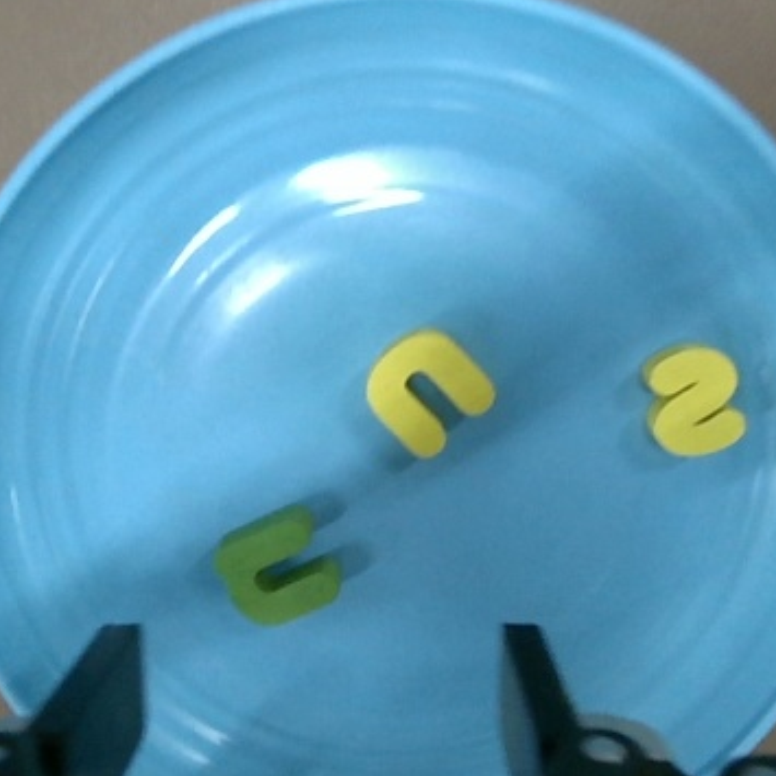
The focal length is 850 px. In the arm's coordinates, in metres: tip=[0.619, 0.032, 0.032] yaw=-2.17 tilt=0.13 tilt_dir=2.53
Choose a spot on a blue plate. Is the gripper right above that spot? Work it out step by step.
Blue plate: at (106, 243)
Going straight down, the gripper lands at: (327, 594)
Offset right in the image ≈ -0.044 m
Offset up in the image ≈ 0.077 m
Image right, in the arm's axes = (cos(yaw), sin(yaw)) = (cos(-2.17), sin(-2.17)) = (-0.564, -0.826)
Image up, in the arm's axes = (-sin(yaw), cos(yaw)) = (0.826, -0.564)
Move = offset right · image right + offset up · image up = -0.044 · (-0.564, -0.826) + 0.077 · (0.826, -0.564) = (0.088, -0.007) m
Goal = tip + move = (0.619, 0.032) + (0.088, -0.007) = (0.707, 0.025) m
Length of the move = √(0.088² + (-0.007)²) = 0.088 m
Lined up (within 0.02 m)? 0.088 ≥ 0.02, so no
